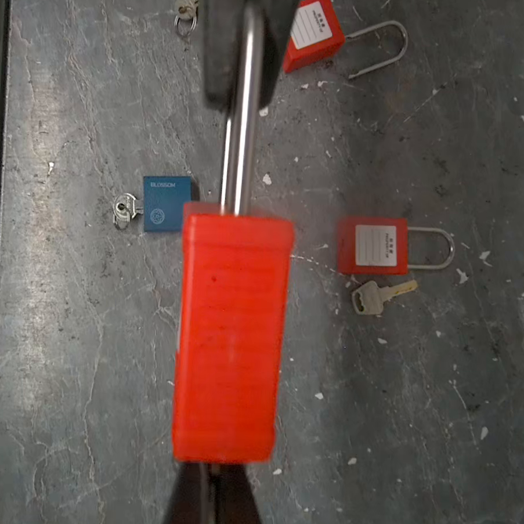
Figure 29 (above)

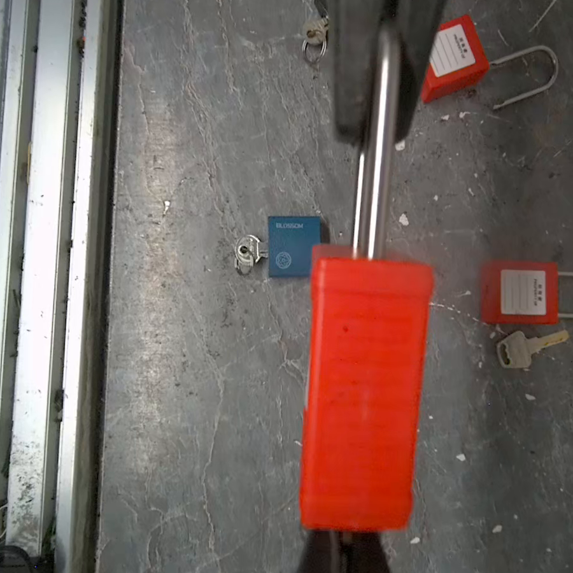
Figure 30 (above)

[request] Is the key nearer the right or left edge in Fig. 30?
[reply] right
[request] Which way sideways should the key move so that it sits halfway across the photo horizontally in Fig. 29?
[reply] left
